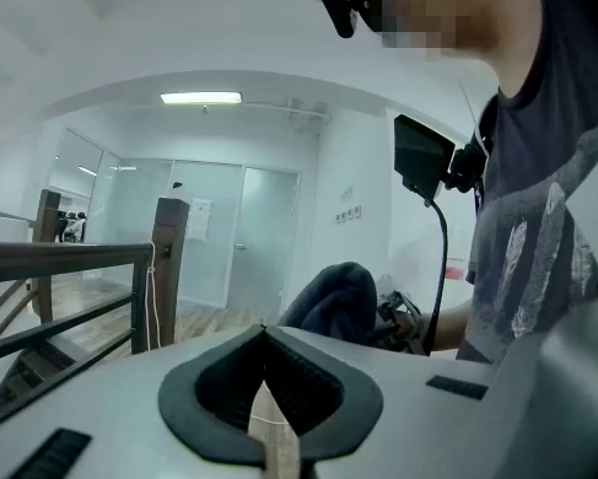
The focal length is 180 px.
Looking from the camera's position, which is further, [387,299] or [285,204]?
[285,204]

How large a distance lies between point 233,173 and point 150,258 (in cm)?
230.0

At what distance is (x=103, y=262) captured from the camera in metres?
0.383

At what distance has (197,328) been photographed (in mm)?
1736

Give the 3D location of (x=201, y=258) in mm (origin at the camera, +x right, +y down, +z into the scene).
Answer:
(-1415, 288, 2468)

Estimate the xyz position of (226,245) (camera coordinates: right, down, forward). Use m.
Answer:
(-1.051, 0.083, 2.557)

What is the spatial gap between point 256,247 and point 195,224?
97.6 cm

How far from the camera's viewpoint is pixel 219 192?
2572mm

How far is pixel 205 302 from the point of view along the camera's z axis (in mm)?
2415

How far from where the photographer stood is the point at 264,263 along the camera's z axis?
8.828ft

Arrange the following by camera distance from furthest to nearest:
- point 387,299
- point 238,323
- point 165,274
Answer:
point 238,323 → point 165,274 → point 387,299

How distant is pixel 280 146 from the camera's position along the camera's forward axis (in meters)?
2.733

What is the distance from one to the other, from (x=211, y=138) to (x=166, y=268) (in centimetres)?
256.6

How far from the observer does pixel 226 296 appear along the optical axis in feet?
8.191

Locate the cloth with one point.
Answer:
(335, 300)

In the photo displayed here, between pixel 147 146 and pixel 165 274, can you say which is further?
pixel 147 146

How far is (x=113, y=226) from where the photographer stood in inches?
86.17

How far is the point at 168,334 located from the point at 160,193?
8.375 feet
